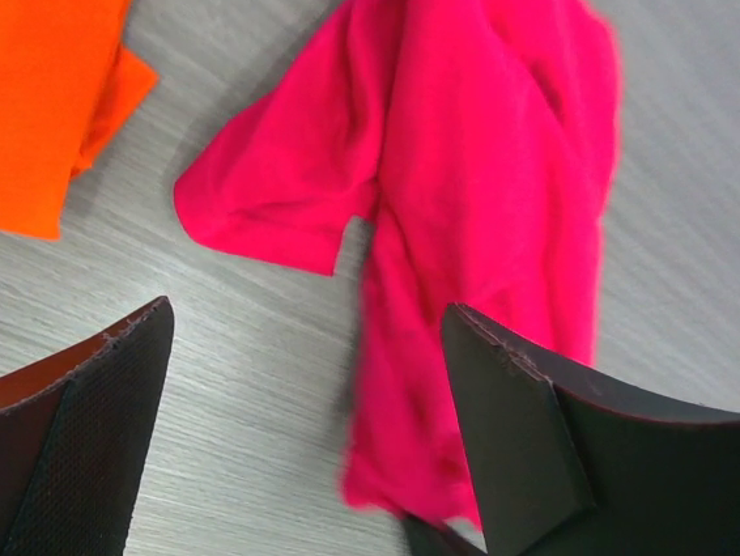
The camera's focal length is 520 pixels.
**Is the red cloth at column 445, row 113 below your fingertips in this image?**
No.

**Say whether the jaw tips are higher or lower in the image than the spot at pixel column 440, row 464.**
The jaw tips are higher in the image.

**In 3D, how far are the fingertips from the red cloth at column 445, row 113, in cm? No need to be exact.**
The fingertips are 14 cm from the red cloth at column 445, row 113.

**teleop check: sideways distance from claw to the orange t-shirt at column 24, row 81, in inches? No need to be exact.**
Around 4 in left.

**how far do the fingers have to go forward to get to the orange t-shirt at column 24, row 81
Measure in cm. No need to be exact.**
Roughly 8 cm ahead of the tips.

